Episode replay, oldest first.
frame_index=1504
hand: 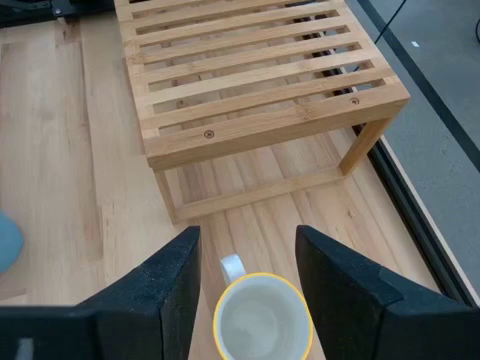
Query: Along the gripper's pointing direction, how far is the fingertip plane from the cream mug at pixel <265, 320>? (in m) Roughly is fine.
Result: 0.14
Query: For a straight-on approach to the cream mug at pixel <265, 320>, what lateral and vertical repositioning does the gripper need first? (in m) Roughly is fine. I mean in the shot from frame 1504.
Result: right 0.03; down 0.17
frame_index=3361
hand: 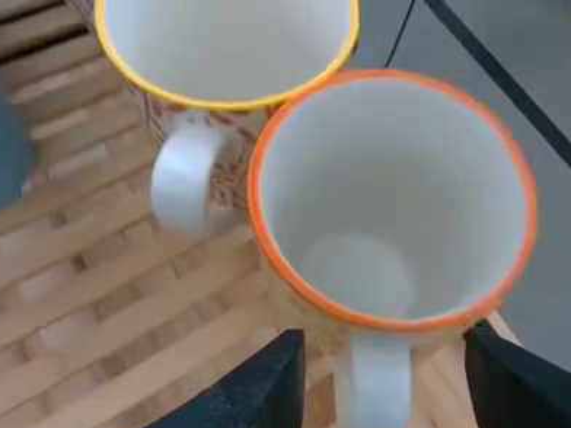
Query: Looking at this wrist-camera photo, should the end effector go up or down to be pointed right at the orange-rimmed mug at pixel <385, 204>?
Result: up
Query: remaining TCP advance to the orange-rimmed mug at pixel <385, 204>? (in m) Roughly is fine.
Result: 0.06
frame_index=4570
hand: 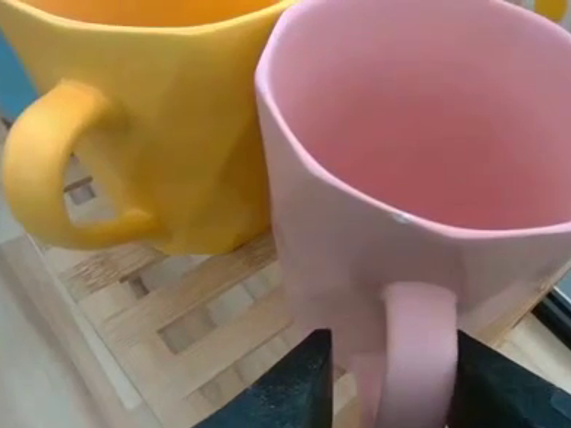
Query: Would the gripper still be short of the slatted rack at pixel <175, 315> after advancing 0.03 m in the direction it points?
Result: yes
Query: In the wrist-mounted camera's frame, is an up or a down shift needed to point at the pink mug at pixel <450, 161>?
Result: up
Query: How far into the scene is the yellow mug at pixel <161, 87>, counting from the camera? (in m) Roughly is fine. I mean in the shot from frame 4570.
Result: 0.11
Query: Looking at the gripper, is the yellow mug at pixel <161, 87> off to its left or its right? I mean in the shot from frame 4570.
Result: left
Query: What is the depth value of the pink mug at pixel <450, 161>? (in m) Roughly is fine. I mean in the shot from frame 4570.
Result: 0.15
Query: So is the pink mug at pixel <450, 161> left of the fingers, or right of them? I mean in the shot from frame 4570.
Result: right
